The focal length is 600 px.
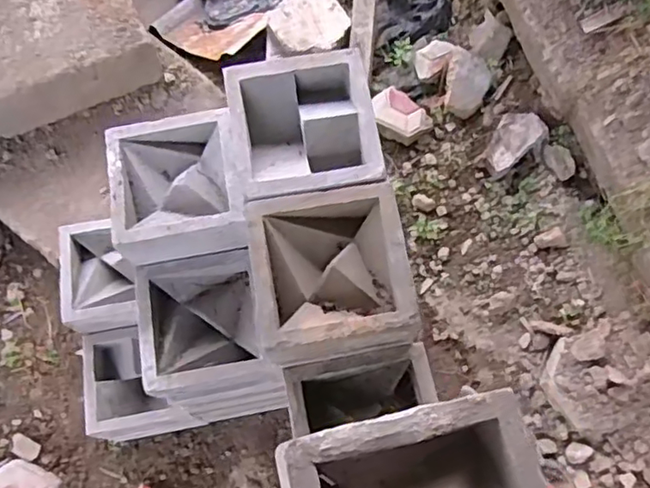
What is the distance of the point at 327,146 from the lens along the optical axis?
81.8 centimetres

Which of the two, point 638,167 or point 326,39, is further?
point 326,39

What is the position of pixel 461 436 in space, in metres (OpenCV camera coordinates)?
(0.119, 0.167, 0.524)

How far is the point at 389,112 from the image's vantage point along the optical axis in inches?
59.13

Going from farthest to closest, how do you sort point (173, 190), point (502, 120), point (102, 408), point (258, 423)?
1. point (502, 120)
2. point (258, 423)
3. point (102, 408)
4. point (173, 190)

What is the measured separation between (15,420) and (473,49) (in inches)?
54.99

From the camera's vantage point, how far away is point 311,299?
78.0 cm

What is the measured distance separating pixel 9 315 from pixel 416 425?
4.074ft

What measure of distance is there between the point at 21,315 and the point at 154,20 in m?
0.854

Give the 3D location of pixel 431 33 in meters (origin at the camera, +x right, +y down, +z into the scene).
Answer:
(0.270, -0.534, 1.527)

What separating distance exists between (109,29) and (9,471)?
3.172 ft

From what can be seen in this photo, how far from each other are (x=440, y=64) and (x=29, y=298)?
3.759 feet

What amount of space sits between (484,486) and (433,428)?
0.079m

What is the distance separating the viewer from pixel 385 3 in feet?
5.342

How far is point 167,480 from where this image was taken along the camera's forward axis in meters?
1.299

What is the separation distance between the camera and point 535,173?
144.7 centimetres

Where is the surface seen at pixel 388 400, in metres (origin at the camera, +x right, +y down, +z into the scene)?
(0.088, 0.217, 0.835)

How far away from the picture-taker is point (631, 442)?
1.271 metres

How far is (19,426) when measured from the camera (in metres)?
1.348

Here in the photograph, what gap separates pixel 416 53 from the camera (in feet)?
5.025

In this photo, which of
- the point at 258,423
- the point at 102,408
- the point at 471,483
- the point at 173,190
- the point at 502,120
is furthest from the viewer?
the point at 502,120

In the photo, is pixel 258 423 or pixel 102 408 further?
pixel 258 423
